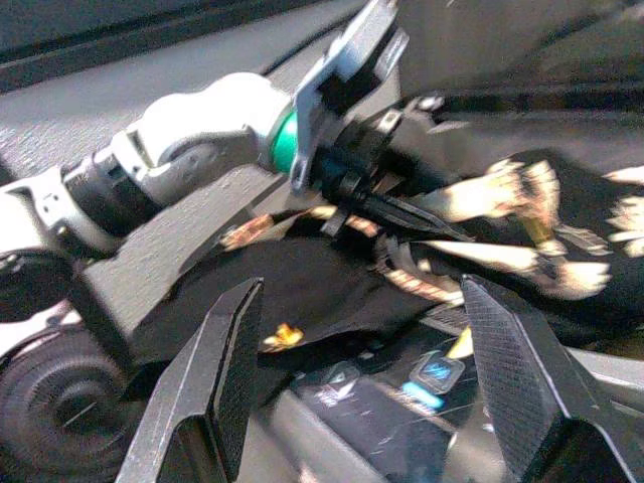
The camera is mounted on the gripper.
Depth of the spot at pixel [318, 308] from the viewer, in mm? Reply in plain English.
The spot at pixel [318, 308] sits about 245 mm away.

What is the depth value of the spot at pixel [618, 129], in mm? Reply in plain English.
Close to 367 mm.

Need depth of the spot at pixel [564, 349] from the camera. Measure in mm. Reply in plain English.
Approximately 76 mm.

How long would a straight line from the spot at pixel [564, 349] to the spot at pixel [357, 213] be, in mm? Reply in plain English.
The distance is about 188 mm.

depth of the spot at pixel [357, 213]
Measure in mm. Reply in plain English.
I'd estimate 259 mm.

